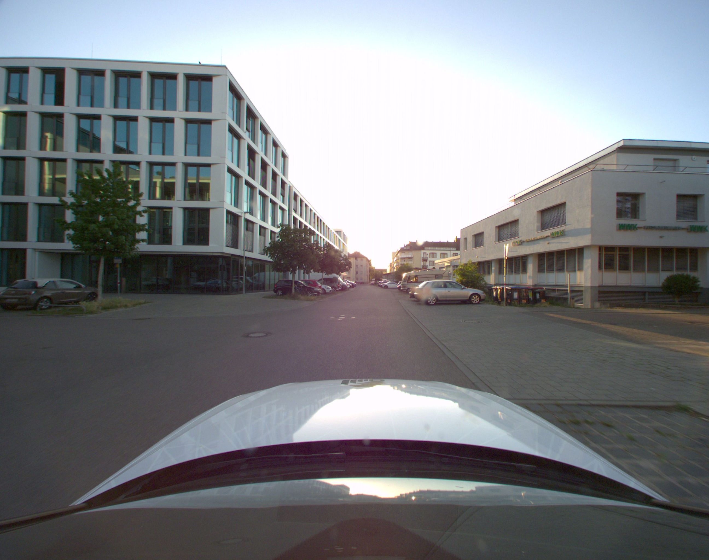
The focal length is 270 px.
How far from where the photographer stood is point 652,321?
9583mm

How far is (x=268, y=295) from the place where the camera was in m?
22.8

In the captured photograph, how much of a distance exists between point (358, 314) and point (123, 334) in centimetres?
781

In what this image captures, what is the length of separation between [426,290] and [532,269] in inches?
541

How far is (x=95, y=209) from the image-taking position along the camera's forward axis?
13.1m

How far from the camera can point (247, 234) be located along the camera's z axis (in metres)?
24.6

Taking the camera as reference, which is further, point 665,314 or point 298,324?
point 665,314

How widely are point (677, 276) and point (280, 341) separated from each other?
22200mm

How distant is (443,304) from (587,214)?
11.8 meters

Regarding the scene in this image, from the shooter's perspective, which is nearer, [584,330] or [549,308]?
[584,330]

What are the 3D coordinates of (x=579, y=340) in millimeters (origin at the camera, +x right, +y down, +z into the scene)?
(5451, 1512, 6576)

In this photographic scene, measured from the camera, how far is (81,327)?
8.65 meters

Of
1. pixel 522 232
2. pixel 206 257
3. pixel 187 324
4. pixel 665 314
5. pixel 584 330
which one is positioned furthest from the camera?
pixel 522 232

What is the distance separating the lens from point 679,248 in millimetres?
18090

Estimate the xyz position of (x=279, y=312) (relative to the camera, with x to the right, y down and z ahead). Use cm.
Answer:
(-387, 161, 1283)

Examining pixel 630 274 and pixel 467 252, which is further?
pixel 467 252

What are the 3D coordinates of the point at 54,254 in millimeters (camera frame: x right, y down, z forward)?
(-24441, -1894, 21283)

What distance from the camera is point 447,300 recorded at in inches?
602

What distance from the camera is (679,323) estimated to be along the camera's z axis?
933 cm

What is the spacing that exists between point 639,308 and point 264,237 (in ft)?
95.8

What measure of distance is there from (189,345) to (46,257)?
25.3 m

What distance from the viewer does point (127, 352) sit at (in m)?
5.65

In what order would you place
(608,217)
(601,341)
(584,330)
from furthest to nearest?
(608,217) > (584,330) > (601,341)
